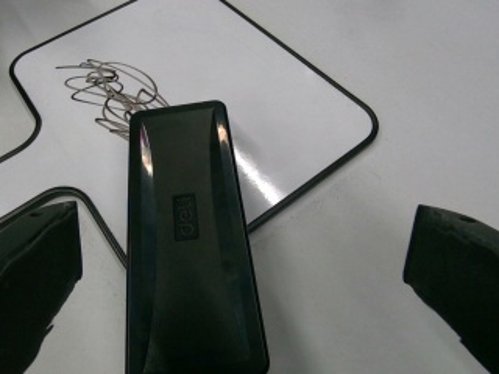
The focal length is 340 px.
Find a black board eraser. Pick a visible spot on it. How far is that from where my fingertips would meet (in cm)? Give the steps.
Where the fingertips would meet: at (233, 206), depth ≈ 11.2 cm
Black board eraser: at (194, 317), depth ≈ 12.1 cm
Ahead = object depth - fingertip depth = 12.1 - 11.2 = 0.9 cm
Right of the fingertips ≈ -1.3 cm
Down from the fingertips ≈ 4.0 cm
Total distance = sqrt(ahead^2 + right^2 + down^2) = sqrt(0.9^2 + (-1.3)^2 + 4.0^2) = 4.3 cm
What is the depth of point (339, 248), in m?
0.161
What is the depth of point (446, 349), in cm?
13.7
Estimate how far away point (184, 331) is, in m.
0.119
